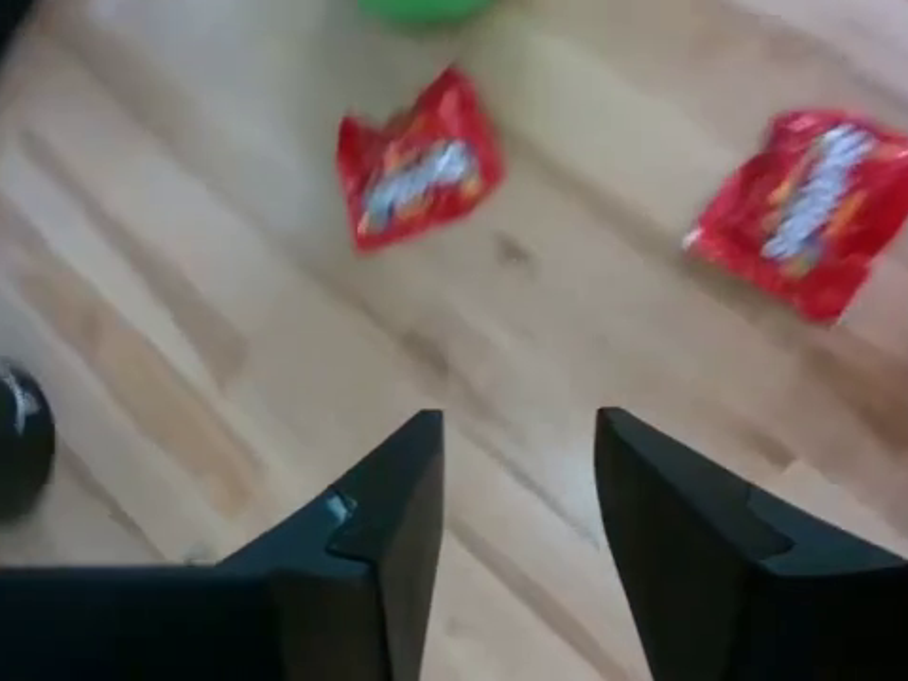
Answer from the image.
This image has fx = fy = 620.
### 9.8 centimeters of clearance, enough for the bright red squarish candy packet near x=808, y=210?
Yes.

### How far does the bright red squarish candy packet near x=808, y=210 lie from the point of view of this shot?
10 inches.

